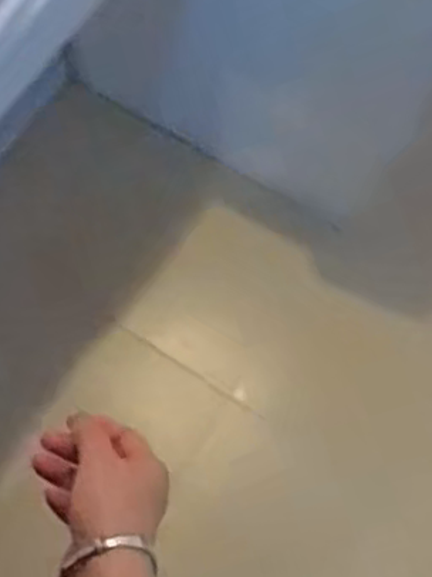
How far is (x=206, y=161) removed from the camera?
174.6 centimetres

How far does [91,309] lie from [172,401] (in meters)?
0.338

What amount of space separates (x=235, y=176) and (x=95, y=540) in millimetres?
1275

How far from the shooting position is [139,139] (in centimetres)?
174.1

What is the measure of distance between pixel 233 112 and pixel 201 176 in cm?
14.1

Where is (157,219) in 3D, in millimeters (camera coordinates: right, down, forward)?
(-117, -136, 1776)

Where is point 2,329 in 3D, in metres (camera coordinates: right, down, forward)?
(-0.419, 0.079, 1.763)

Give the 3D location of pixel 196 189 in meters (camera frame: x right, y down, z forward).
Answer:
(-0.038, -0.193, 1.757)

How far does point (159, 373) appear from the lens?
5.027ft

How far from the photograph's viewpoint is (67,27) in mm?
908

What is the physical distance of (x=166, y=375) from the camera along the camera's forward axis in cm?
153.3

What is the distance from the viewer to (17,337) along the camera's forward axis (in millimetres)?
1783

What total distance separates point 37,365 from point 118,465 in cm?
121.9

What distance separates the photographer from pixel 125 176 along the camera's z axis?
1757 millimetres

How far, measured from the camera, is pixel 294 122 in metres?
1.687

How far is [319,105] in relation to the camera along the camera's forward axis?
1656 millimetres

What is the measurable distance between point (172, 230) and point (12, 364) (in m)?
0.406
